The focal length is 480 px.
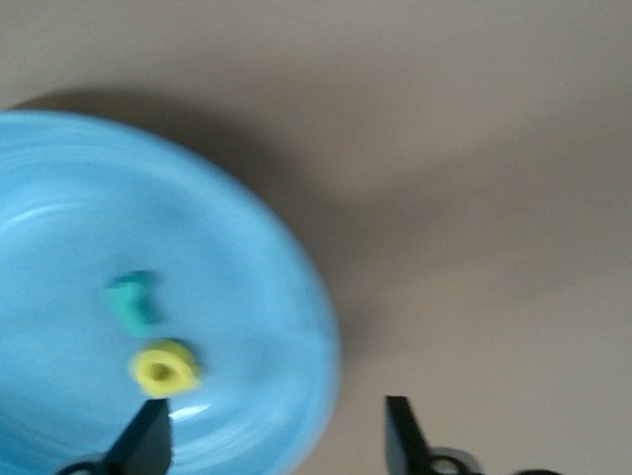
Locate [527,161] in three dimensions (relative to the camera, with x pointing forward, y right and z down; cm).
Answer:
(17.9, 7.8, -2.8)

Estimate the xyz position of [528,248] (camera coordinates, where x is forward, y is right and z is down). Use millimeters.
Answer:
(195, 86, 4)

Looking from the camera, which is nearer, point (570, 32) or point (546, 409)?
point (570, 32)

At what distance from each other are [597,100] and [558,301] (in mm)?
84

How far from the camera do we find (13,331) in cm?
20.4

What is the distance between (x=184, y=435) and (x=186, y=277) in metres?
0.086

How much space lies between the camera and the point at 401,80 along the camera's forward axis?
0.166m

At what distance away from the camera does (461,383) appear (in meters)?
0.225

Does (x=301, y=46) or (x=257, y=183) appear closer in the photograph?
(x=301, y=46)

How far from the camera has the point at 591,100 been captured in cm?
17.0

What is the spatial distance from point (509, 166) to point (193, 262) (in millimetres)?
127

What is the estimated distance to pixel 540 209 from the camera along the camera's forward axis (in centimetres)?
18.7

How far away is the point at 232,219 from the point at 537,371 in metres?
0.156

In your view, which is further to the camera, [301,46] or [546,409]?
[546,409]

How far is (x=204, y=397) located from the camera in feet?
0.721

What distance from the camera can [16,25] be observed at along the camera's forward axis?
0.158 metres

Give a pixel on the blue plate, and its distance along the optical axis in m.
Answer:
[20, 230], 0.184 m

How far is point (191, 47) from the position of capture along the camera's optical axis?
0.161m
